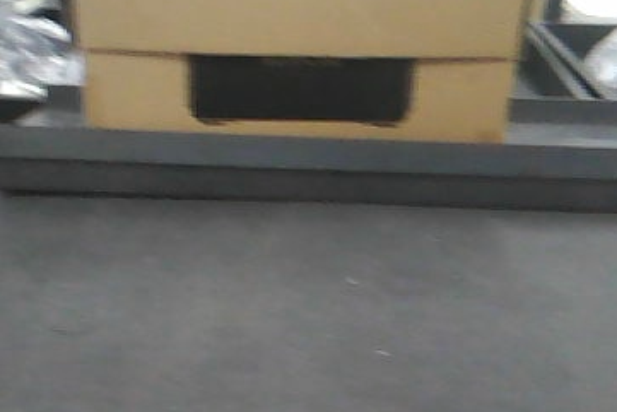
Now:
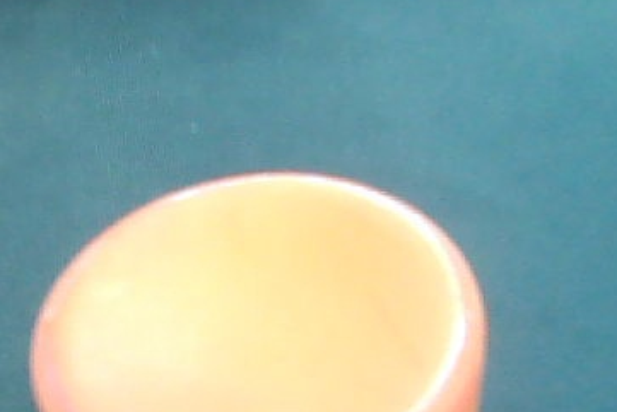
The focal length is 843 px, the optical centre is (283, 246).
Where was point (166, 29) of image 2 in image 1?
[364, 264]
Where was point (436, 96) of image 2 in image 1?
out of view
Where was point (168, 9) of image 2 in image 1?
[366, 247]
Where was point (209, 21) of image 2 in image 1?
[403, 261]
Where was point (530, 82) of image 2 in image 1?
out of view
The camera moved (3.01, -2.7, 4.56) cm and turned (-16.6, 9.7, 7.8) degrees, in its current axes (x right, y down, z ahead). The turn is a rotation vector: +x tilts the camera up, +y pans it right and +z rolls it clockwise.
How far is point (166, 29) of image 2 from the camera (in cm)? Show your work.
Match in image 1: (364, 264)
Lens distortion: small
Without the rotation = (364, 264) rotated by (16.6, -9.7, -7.8) degrees = (205, 13)
Parallax in x = 205 - 166 = 39 px
Pixels from centre = 205 - 283 = -78 px
Depth = (focal length · move right - pixels from centre · move ahead) / parallax = (843 · 3.01 - (-78) · 4.56) / 39 = (2537.43 - (-355.68)) / 39 = 2893.11 / 39 = 74.2 cm
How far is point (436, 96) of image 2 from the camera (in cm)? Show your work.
Match in image 1: out of view, so can't triangulate
Depth by eye ≈ 68.1 cm
